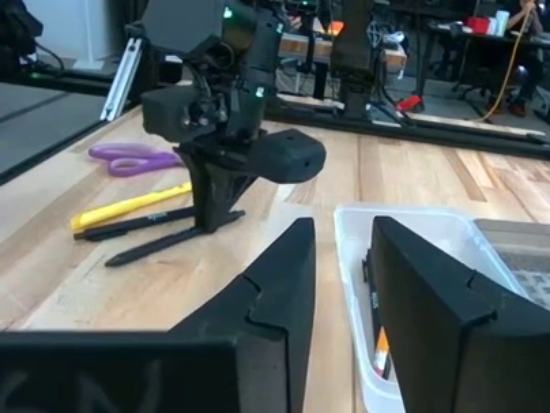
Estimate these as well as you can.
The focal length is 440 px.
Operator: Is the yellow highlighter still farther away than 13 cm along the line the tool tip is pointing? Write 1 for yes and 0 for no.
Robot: 1
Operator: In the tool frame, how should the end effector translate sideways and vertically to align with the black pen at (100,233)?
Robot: Left by 20 cm; down by 14 cm
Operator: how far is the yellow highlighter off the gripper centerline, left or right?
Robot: Left by 20 cm
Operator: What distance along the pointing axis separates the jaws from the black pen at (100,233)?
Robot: Approximately 25 cm
